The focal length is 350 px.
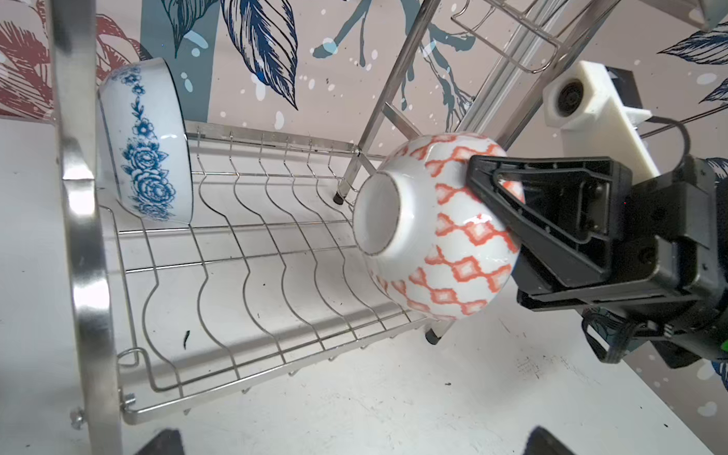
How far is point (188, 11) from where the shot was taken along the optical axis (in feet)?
1.388

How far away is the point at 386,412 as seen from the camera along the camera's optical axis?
1.006 ft

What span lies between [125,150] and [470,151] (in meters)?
0.210

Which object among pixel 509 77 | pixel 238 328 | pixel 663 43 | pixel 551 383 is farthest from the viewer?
pixel 509 77

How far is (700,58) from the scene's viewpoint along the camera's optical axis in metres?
0.550

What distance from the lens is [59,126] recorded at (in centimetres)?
12.9

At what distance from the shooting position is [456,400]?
35.3cm

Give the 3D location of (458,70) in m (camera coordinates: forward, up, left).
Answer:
(0.728, 0.294, -0.189)

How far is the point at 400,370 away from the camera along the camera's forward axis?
1.141 feet

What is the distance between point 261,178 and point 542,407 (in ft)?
1.436

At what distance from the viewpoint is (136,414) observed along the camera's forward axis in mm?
151

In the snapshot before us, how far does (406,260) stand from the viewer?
0.635ft

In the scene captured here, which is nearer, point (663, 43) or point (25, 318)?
point (25, 318)

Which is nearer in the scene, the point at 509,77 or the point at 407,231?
the point at 407,231

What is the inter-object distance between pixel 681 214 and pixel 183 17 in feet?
1.646

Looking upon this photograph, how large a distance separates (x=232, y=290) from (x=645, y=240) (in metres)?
0.300

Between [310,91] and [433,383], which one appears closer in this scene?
[433,383]

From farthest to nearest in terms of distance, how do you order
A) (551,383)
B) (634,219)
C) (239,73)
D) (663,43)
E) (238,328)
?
(663,43)
(239,73)
(551,383)
(238,328)
(634,219)

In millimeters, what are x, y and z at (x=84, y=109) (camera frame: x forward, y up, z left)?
(129, 41, 105)

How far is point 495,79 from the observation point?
0.773 meters

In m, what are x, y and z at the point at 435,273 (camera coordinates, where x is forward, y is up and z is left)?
(0.188, -0.023, -0.038)

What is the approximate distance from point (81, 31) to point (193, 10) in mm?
381

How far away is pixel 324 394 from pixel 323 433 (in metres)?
0.030
